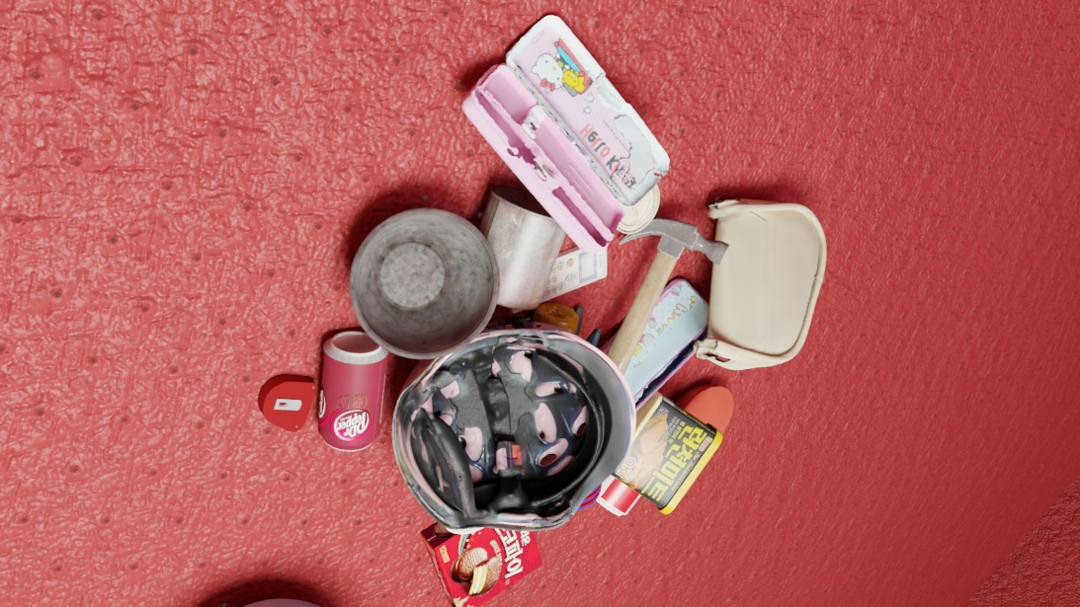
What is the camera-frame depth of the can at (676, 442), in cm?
119.3
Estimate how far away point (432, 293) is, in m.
0.857
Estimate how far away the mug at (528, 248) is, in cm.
95.8
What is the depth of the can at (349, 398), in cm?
92.4
